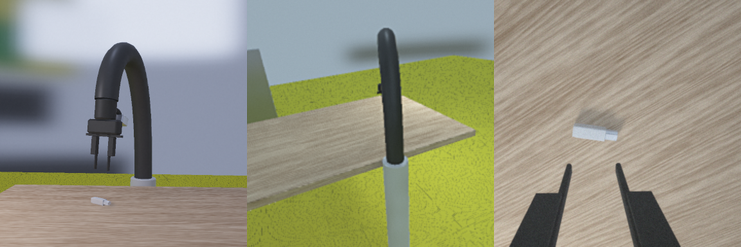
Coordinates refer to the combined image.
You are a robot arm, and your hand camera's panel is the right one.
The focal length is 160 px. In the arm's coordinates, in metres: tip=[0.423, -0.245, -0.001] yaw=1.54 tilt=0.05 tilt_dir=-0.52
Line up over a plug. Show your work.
Plug: at (593, 133)
Spot straight below the gripper: (594, 134)
Gap right in the picture ~ -0.001 m
Gap up in the picture ~ 0.002 m
Picture right, in the arm's axes = (cos(yaw), sin(yaw)) = (cos(1.54), sin(1.54)) = (0.031, 1.000)
Picture up, in the arm's axes = (-sin(yaw), cos(yaw)) = (-1.000, 0.031)
Move = gap right * picture right + gap up * picture up = -0.001 * (0.031, 1.000) + 0.002 * (-1.000, 0.031) = (-0.002, -0.001) m
New position = tip + move = (0.423, -0.245) + (-0.002, -0.001) = (0.421, -0.246) m
Distance to move = sqrt((-0.002)**2 + (-0.001)**2) = 0.002 m
Lined up before moving (within 0.02 m)? 0.002 < 0.02, so yes
